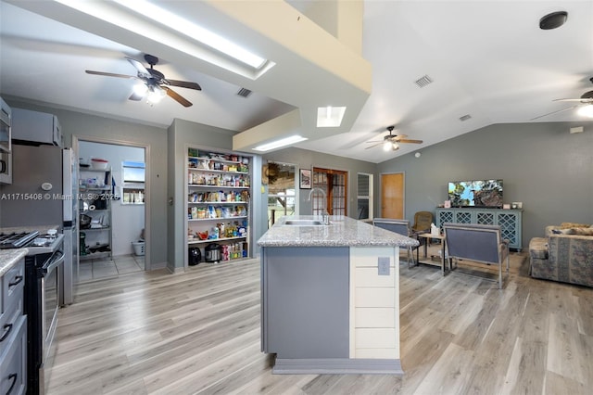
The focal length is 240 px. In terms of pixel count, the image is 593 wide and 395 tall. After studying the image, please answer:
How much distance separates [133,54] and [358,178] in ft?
20.7

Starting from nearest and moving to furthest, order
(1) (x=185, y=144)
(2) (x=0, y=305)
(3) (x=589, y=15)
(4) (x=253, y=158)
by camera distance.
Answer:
(2) (x=0, y=305) → (3) (x=589, y=15) → (1) (x=185, y=144) → (4) (x=253, y=158)

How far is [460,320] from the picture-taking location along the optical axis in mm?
2365

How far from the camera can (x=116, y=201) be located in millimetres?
4891

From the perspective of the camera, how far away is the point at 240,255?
470cm

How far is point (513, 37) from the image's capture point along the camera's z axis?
2656 mm

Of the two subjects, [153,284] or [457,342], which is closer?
[457,342]

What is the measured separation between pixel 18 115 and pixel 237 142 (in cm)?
260

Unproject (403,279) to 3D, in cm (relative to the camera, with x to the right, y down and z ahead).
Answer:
(161, 123, 353)

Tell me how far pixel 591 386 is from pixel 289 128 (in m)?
3.44

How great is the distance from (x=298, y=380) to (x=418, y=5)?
3.35m

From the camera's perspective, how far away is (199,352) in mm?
1866

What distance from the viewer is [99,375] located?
1623mm

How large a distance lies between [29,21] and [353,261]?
3278mm

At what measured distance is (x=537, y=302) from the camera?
8.98ft

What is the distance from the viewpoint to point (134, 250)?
496cm

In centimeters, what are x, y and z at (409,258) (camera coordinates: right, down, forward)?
(201, 108, 420)

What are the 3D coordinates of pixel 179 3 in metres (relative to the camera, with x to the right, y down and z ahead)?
(-0.59, -0.98, 1.18)

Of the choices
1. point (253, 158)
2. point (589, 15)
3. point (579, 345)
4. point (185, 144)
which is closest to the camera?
point (579, 345)

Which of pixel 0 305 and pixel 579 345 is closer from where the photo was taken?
pixel 0 305

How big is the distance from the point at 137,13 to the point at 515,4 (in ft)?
10.4

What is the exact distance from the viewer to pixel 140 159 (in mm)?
5074

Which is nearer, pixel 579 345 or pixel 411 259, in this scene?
pixel 579 345
